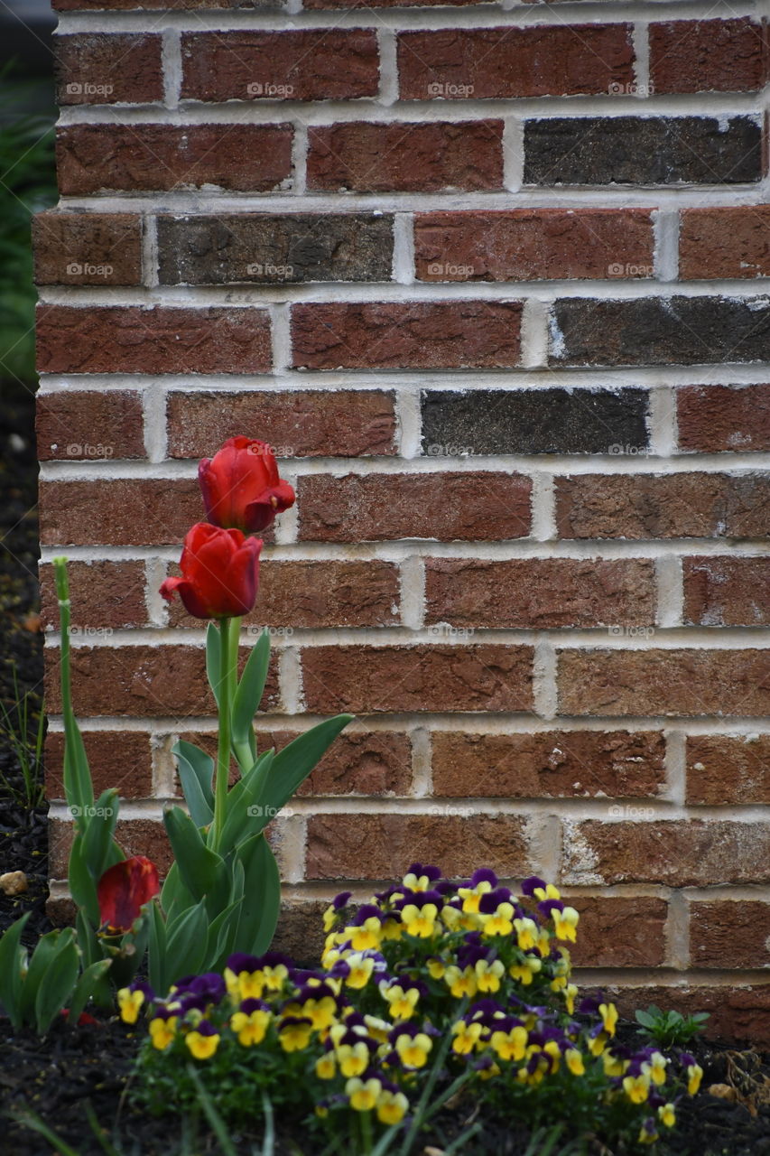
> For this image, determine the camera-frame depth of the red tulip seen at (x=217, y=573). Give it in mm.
1115mm
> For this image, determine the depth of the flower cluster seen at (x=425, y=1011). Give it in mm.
1167mm
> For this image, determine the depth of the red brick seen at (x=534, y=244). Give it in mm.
1333mm
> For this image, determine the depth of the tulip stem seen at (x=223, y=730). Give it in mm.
1194mm
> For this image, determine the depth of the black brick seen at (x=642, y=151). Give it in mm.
1333mm
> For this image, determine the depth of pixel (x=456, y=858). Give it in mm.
1379mm
